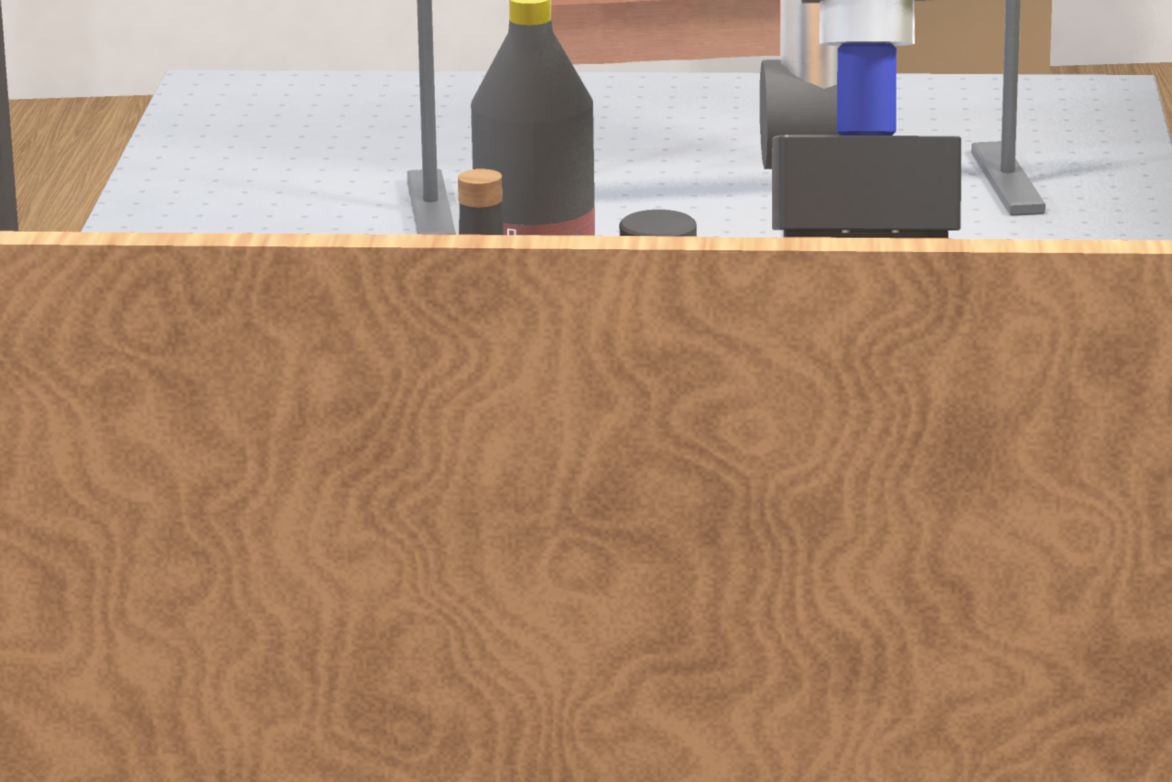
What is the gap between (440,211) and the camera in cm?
314.8

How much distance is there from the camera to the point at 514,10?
2.671 metres

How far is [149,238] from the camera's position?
2.032 metres

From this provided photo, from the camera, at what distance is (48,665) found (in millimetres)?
2123

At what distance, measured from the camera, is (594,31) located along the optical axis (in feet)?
10.320

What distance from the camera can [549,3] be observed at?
2.674 metres

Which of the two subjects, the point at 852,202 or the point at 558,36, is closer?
the point at 852,202

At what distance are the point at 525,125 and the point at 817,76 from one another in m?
0.275

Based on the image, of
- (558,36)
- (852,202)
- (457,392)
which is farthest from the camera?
(558,36)

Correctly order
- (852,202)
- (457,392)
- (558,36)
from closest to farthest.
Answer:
1. (457,392)
2. (852,202)
3. (558,36)

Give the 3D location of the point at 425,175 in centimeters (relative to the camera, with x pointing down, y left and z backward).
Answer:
(-18.1, 13.5, -316.0)

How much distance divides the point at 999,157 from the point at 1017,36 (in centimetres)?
12.8

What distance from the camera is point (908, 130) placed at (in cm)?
336.1

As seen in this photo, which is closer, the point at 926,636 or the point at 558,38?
the point at 926,636

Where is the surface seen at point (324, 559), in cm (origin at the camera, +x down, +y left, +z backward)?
(9.3, 14.5, -208.7)

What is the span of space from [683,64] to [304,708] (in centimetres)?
376.1

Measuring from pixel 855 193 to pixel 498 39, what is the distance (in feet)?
10.757

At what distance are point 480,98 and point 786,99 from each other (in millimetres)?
265

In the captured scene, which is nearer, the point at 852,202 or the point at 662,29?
the point at 852,202

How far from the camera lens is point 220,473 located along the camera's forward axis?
2071 mm

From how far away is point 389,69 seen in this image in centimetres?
578.4

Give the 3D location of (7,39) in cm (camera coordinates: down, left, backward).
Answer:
(-53.3, 87.8, -573.0)

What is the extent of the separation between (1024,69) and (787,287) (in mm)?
3190
